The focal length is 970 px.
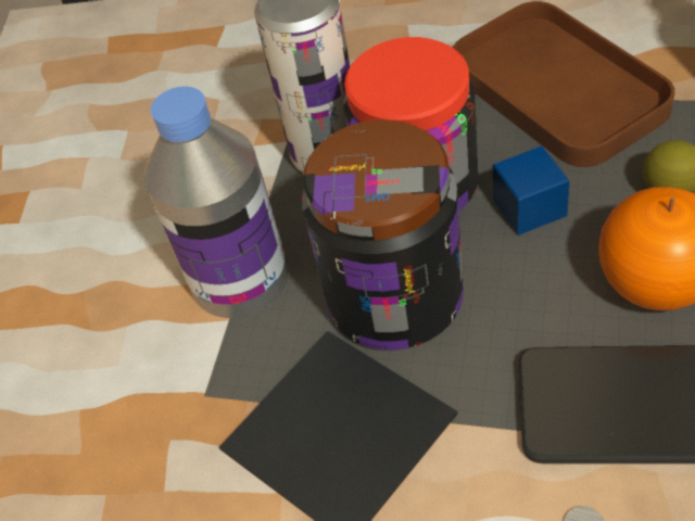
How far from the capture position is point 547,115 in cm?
68.7

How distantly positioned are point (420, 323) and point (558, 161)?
17.8 centimetres

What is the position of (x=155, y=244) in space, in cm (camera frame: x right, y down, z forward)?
(-13.2, -1.1, 66.4)

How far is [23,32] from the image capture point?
0.84 metres

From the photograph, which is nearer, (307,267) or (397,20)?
(307,267)

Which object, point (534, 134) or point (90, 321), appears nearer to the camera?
point (90, 321)

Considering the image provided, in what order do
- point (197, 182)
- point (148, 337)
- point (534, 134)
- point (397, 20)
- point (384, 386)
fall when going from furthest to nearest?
point (397, 20), point (534, 134), point (148, 337), point (384, 386), point (197, 182)

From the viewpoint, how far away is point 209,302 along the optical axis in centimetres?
60.7

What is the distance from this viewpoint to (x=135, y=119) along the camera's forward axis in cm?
74.9

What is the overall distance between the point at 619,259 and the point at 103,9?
524 mm

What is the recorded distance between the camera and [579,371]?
54.8cm

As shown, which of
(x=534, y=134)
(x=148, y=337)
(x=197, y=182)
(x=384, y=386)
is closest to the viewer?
(x=197, y=182)

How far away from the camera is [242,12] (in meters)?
0.82

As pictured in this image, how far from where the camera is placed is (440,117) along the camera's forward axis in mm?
572

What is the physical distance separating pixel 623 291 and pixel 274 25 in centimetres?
26.0

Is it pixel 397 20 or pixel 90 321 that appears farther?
pixel 397 20

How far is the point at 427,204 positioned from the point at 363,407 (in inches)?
5.23

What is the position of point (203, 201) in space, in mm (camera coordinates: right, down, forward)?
(-79, -33, 532)

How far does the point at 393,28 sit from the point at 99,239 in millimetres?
290

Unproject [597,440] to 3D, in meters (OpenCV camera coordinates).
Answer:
(0.135, 0.097, 0.521)

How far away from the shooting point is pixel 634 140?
2.172ft

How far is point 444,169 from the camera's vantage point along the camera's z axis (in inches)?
20.08

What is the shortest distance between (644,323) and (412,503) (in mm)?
177
